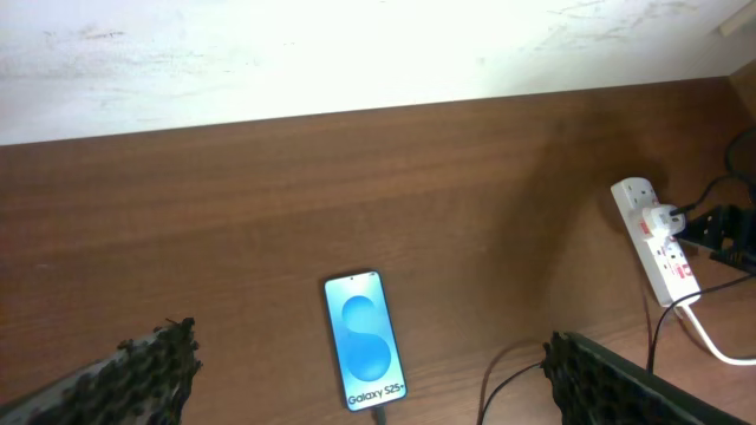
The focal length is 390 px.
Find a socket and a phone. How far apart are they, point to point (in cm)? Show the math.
Socket: pixel (659, 253), depth ≈ 58.9 cm
Phone: pixel (356, 300), depth ≈ 48.9 cm
Offset in the image plane ≈ 46.7 cm
Depth offset = 58.9 - 48.9 = 10.0 cm
Distance = sqrt(offset in the image plane^2 + depth offset^2) = sqrt(46.7^2 + 10.0^2) = 47.8 cm
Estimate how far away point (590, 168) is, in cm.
65.4
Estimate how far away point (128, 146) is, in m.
0.507
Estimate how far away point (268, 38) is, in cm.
42.3
